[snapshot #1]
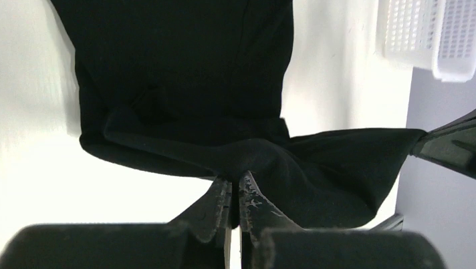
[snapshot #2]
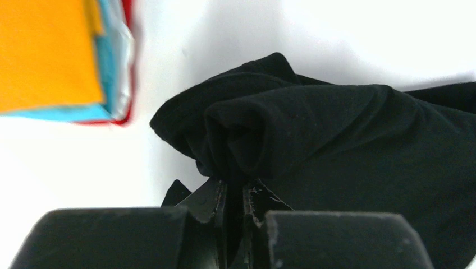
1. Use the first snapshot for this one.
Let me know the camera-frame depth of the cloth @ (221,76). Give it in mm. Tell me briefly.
Roughly 332mm.
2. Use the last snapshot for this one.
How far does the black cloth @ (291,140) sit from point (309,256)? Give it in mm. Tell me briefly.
Straight line: 94mm.
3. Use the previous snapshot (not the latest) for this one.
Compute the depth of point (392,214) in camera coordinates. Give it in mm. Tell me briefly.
About 727mm.
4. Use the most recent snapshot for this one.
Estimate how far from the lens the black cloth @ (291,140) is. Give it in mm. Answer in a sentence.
The depth is 122mm.
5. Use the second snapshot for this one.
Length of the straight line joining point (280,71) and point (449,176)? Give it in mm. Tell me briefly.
Around 164mm.
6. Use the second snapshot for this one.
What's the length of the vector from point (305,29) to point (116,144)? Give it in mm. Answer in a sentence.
I'd say 222mm.
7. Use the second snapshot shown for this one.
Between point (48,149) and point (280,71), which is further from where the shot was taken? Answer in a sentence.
Point (48,149) is farther.
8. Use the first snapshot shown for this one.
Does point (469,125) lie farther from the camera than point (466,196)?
No
